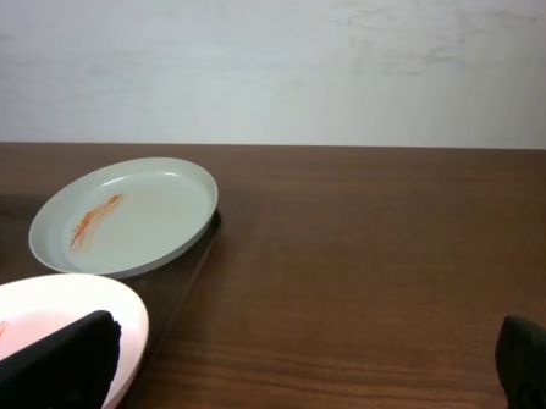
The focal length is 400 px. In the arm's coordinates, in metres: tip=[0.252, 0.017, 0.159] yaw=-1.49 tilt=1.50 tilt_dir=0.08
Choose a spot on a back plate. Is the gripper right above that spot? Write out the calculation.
Back plate: at (127, 217)
Going straight down, the gripper lands: below the image
Offset right in the image ~ -0.204 m
Offset up in the image ~ 0.301 m
Image right, in the arm's axes = (cos(yaw), sin(yaw)) = (cos(-1.49), sin(-1.49)) = (0.081, -0.997)
Image up, in the arm's axes = (-sin(yaw), cos(yaw)) = (0.997, 0.081)
Move = offset right * image right + offset up * image up = -0.204 * (0.081, -0.997) + 0.301 * (0.997, 0.081) = (0.284, 0.228) m
Target = tip + move = (0.252, 0.017) + (0.284, 0.228) = (0.536, 0.245) m
Distance to move = sqrt(0.284**2 + 0.228**2) = 0.364 m
Lined up (within 0.02 m)? 0.364 >= 0.02, so no
